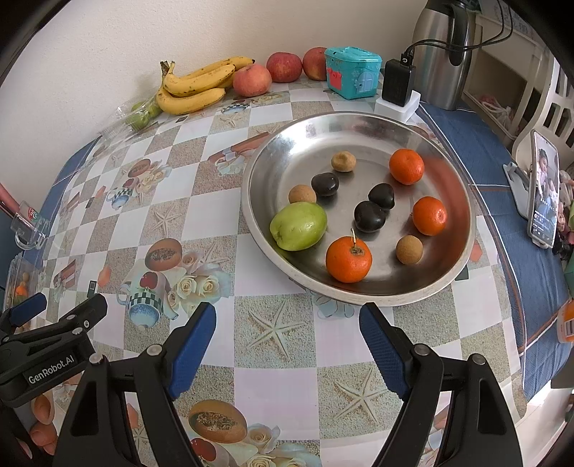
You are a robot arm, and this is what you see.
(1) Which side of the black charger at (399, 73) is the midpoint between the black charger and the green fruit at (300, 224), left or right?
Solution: Left.
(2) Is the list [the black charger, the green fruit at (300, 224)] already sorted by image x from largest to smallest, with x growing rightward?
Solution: Yes.
